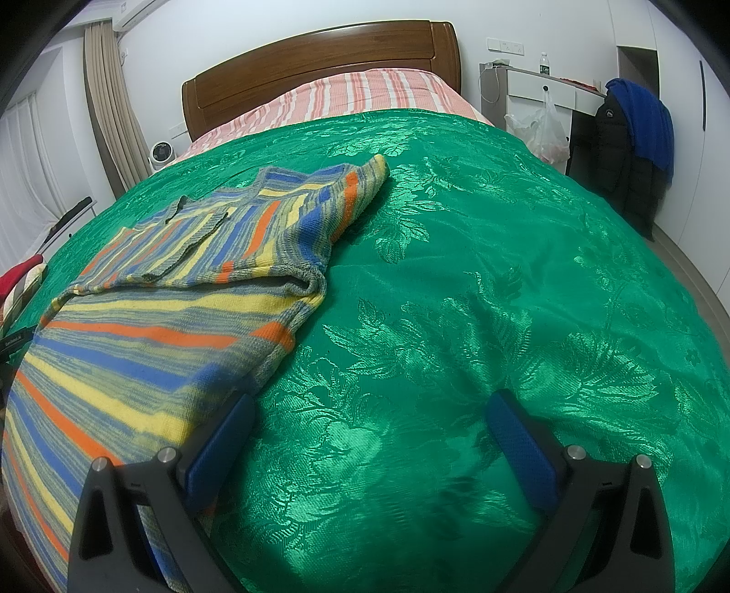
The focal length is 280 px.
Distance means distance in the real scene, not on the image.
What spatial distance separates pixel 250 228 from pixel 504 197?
0.629 ft

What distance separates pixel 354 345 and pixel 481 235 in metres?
0.099

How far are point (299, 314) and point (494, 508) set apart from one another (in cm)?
10.8

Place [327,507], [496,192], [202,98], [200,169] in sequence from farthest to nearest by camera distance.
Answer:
[202,98] → [200,169] → [496,192] → [327,507]

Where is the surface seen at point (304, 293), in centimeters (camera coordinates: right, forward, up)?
(-3.1, 12.9, 0.9)

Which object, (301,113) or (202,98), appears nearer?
(301,113)

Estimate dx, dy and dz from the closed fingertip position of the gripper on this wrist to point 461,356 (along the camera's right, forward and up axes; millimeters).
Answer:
(34, -28, 19)

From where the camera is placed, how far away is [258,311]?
0.400ft

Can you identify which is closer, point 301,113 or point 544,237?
point 544,237

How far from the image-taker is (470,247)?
144 mm

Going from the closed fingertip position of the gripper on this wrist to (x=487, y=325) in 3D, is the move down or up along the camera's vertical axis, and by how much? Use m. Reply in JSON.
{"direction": "up", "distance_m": 0.031}

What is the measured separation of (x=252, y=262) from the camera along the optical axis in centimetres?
13.8

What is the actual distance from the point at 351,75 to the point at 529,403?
1512 mm

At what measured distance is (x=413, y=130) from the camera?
0.346 metres

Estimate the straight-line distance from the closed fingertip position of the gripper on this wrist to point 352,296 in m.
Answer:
0.045

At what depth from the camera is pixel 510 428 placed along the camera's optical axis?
0.238 feet

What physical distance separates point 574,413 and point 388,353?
0.076 m

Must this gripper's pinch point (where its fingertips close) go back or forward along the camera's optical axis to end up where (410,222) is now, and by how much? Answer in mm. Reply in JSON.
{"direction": "forward", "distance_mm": 40}

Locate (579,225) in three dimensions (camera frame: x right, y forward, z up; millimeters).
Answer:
(144, 146, 59)

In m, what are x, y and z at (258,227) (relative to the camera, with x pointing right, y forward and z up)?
(-0.081, 0.187, 0.061)

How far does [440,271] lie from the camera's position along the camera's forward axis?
0.135m

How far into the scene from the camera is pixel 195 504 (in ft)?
0.154

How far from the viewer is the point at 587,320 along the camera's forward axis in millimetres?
98

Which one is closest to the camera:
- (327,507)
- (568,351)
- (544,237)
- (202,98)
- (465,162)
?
(327,507)

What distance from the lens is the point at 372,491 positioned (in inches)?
2.81

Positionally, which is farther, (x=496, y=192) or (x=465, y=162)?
(x=465, y=162)

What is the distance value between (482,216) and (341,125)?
54.8 cm
